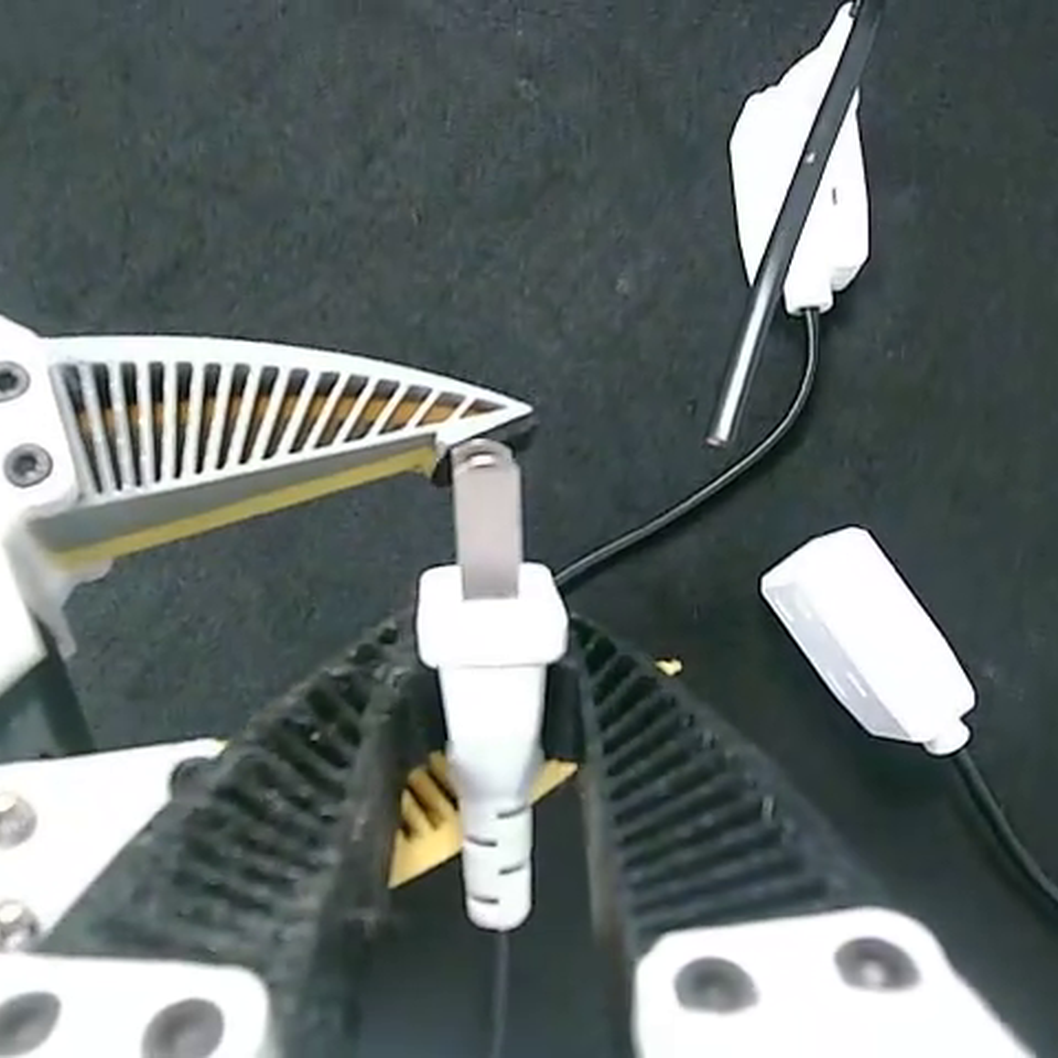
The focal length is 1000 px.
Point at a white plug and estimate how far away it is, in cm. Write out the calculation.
Pixel: (858, 622)
Edges: (804, 548), (950, 752)
Size in pixels = √((950 − 804)² + (752 − 548)²) = 251 px
Real size ≈ 5.5 cm
Depth = focal length × real size / size in pixels = 1000 × 5.5 / 251 = 21.9 cm
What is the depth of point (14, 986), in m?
0.07
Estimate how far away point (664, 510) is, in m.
0.26
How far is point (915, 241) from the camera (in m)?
0.27
